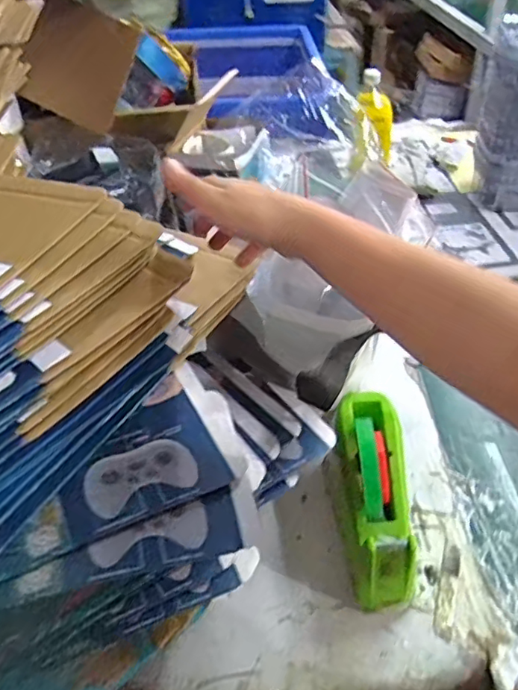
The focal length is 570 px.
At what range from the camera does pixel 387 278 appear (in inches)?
14.56

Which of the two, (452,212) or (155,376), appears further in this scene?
(452,212)

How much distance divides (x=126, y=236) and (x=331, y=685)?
0.429 metres

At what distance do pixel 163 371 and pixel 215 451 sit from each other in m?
0.073

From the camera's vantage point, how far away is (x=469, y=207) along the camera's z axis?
43.55 inches

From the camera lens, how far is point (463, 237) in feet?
3.374

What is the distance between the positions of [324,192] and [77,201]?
0.706 ft

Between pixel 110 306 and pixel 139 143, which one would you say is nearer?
pixel 110 306

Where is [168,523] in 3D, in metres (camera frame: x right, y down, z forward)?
(-0.061, 0.120, 0.390)

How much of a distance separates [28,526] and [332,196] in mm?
362

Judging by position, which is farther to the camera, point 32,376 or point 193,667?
point 193,667

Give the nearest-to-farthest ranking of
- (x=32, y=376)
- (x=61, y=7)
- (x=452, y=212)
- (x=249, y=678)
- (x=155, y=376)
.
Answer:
(x=32, y=376)
(x=155, y=376)
(x=249, y=678)
(x=61, y=7)
(x=452, y=212)

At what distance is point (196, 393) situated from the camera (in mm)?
475

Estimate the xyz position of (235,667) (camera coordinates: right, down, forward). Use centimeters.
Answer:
(-2.1, 29.3, 52.3)

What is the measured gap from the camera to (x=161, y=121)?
37.75 inches

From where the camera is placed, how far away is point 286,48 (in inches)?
70.73

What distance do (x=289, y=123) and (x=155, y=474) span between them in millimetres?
513

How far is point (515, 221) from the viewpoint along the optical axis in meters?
1.028

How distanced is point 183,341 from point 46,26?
2.242 feet

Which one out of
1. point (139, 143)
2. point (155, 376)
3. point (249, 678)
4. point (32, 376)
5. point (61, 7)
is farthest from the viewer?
point (139, 143)

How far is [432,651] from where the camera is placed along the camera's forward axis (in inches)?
20.58

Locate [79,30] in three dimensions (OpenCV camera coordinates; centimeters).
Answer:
(-26.6, -46.7, 86.1)

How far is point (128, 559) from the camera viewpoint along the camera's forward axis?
374 millimetres
